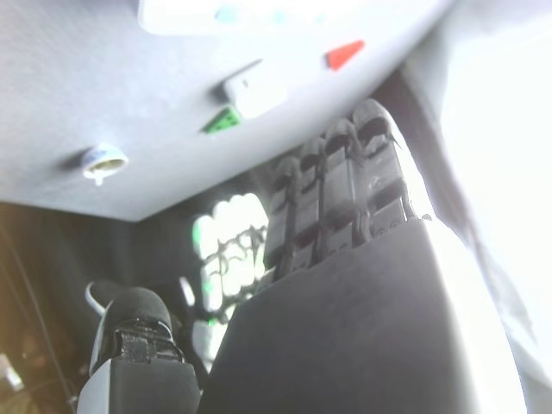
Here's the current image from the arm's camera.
### What's the camera's distance to the spot at pixel 122,71?
A. 21 cm
B. 11 cm
C. 42 cm
D. 84 cm
A.

### Is the spot at pixel 109,145 less than 50 cm from the camera?
A. Yes
B. No
A.

### From the viewpoint of this shot, is the spot at pixel 47,136 under 10 cm away?
A. Yes
B. No
B.

### Between the spot at pixel 40,19 and the spot at pixel 138,86, which is at greater depth?
A. the spot at pixel 40,19
B. the spot at pixel 138,86
B.

### please estimate depth for the spot at pixel 65,100
A. 21 cm
B. 33 cm
A.

